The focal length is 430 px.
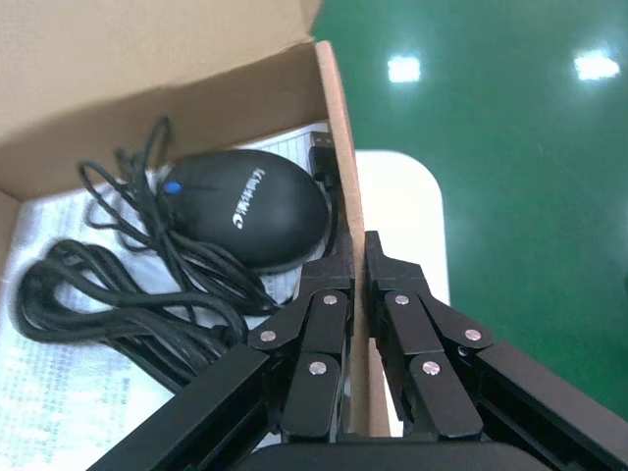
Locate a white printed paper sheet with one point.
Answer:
(44, 392)

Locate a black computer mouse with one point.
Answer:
(245, 206)

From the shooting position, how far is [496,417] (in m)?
0.09

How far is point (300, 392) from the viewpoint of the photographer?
0.266 ft

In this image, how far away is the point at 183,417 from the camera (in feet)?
0.26

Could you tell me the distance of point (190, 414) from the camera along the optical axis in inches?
3.08

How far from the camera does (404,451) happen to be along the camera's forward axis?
6.4cm

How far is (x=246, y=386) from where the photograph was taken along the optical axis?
0.09 m

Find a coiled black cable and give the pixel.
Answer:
(122, 304)

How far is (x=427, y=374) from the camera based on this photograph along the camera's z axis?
84 mm

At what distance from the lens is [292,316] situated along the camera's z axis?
10.8cm
